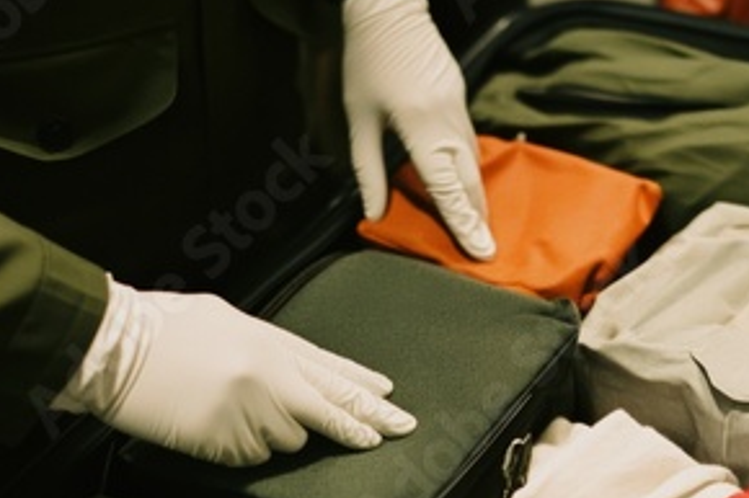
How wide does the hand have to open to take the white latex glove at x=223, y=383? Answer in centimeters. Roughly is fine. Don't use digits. eight centimetres
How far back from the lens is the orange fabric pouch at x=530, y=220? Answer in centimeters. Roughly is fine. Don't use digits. one hundred thirty-five centimetres
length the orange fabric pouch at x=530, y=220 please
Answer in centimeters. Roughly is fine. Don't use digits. eighteen centimetres
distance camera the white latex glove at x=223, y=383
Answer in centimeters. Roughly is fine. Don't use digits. one hundred eleven centimetres
